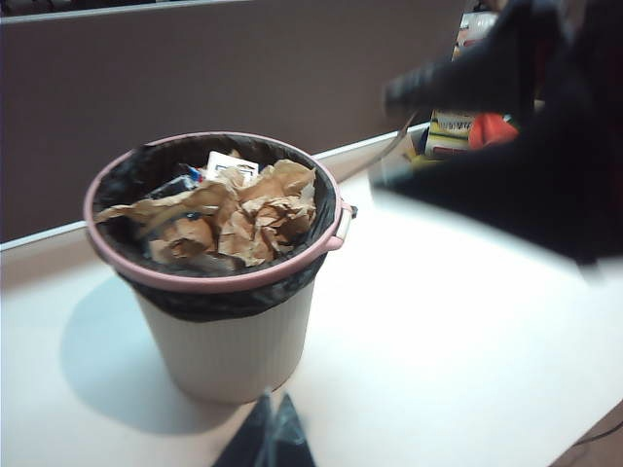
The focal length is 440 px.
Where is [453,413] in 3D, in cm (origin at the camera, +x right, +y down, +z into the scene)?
(16.9, 22.7, 56.2)

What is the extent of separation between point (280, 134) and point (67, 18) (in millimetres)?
403

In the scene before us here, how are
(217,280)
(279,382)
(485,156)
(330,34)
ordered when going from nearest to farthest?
(485,156) → (217,280) → (279,382) → (330,34)

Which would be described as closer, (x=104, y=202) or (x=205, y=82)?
(x=104, y=202)

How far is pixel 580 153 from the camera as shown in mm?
140

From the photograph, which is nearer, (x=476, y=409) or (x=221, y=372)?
(x=221, y=372)

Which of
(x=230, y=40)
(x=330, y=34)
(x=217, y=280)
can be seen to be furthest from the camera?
(x=330, y=34)

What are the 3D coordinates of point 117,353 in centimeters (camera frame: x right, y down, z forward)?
(-27.3, 16.0, 59.8)

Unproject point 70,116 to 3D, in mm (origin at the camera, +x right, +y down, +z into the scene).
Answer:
(-360, -171, 642)

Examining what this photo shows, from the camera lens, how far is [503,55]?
0.215 metres

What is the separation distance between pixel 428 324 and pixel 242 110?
486 mm

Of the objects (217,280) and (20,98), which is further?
(20,98)

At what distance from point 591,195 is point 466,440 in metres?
0.483

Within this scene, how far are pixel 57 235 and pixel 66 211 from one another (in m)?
0.062

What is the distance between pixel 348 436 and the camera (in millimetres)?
533

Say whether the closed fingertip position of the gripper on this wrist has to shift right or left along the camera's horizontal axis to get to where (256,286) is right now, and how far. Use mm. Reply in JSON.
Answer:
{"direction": "left", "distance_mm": 44}

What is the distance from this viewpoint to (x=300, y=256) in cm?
39.0

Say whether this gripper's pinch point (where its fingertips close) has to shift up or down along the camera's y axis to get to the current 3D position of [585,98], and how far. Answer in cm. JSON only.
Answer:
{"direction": "up", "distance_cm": 7.9}

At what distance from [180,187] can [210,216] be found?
0.084 metres

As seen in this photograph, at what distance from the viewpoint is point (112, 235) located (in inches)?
15.70

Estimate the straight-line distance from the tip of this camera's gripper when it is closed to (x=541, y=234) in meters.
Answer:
0.120

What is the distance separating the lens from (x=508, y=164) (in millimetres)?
155

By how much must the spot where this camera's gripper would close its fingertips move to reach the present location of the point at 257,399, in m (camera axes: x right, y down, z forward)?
(-0.069, 0.170, 0.465)

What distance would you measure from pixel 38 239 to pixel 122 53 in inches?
13.96

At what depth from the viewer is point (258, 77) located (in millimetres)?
773

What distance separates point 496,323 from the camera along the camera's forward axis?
677 millimetres

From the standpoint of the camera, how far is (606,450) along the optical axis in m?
1.291
